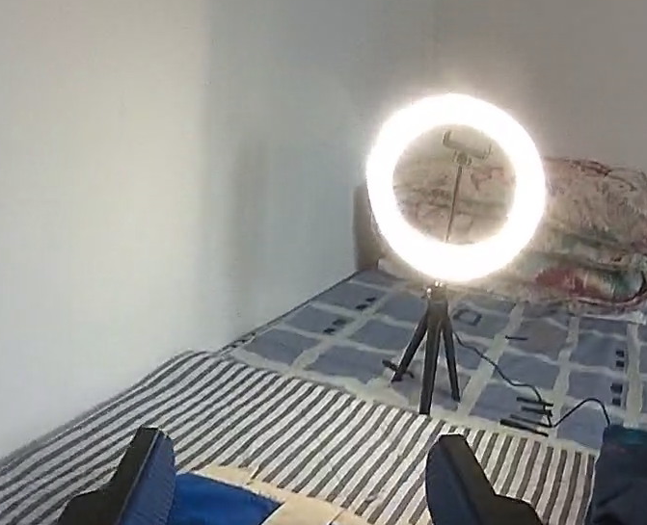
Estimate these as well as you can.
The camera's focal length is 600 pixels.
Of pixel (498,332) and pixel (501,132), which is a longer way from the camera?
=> pixel (498,332)
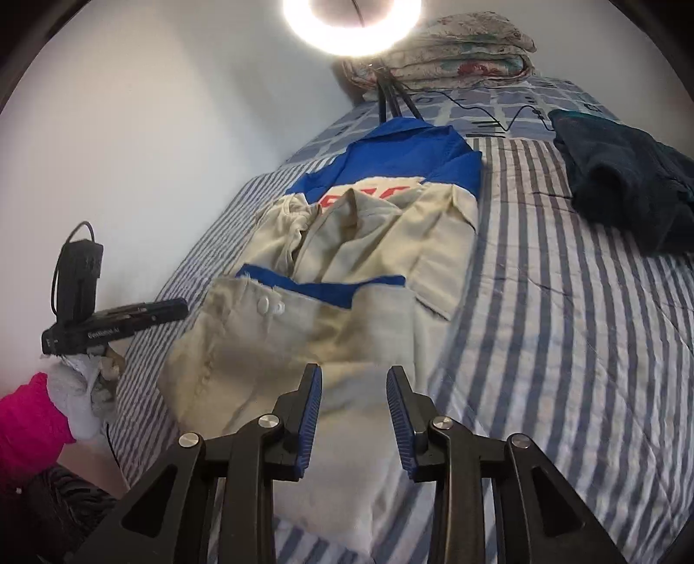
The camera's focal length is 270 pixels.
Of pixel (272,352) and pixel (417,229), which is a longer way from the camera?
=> pixel (417,229)
